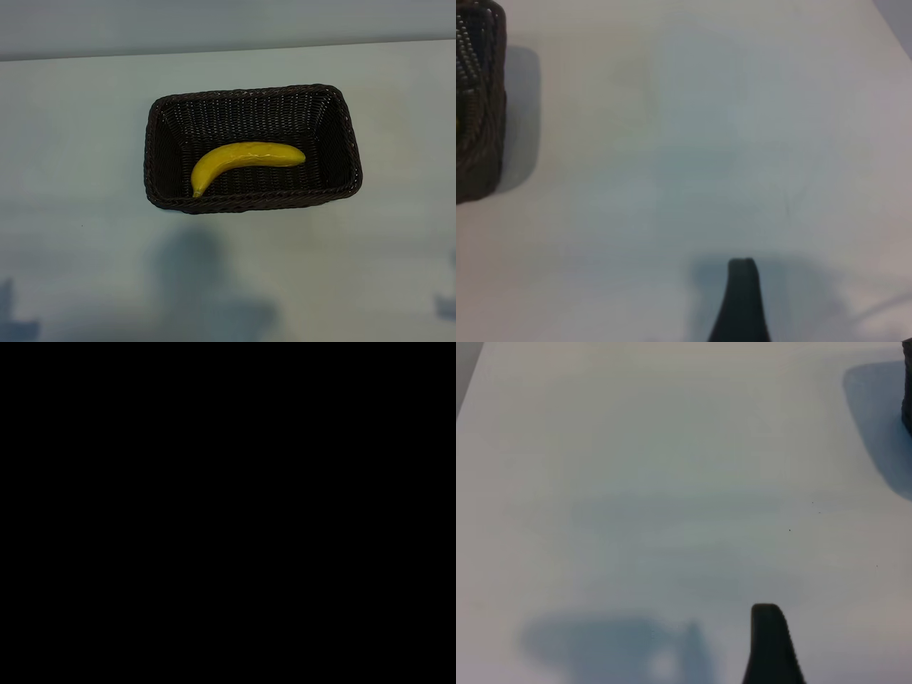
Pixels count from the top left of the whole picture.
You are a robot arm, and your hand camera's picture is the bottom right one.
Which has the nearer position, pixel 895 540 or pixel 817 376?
pixel 895 540

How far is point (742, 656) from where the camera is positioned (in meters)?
0.307

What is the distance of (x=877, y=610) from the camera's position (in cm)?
32.1

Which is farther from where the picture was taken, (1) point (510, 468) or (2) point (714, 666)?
(1) point (510, 468)

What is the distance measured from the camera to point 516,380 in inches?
19.61

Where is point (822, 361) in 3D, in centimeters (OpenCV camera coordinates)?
(18.4, -20.2, 49.2)

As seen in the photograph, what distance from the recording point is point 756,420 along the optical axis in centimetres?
44.2

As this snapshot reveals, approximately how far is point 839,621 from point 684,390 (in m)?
0.322

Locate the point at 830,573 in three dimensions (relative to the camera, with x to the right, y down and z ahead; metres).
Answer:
(0.133, 0.055, 0.340)

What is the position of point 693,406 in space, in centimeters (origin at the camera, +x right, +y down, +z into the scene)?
(1.2, -13.2, 46.0)

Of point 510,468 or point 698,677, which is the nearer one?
point 698,677

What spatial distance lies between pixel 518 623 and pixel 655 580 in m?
0.123

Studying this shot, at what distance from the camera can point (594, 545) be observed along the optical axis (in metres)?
0.366

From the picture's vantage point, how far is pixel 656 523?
376 millimetres

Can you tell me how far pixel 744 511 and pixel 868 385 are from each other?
9.80 inches

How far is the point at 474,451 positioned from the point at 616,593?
0.827 ft

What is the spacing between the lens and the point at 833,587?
333 mm

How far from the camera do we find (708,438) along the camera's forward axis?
0.432m

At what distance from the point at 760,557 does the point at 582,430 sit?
257 millimetres

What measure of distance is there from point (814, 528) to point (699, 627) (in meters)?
0.147

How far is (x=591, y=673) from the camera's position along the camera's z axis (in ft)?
1.006
